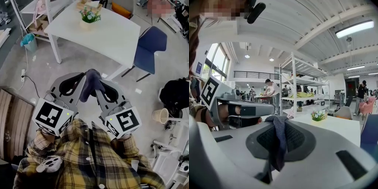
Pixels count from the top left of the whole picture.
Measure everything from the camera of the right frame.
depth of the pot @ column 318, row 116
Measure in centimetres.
52.4 cm
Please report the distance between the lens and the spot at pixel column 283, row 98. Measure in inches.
55.8 in
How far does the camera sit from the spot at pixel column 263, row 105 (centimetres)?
12.7 cm
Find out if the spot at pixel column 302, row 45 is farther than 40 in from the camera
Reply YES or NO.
YES
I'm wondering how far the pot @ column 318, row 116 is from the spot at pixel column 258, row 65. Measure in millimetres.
8105 mm
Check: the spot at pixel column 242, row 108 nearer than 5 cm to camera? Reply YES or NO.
NO
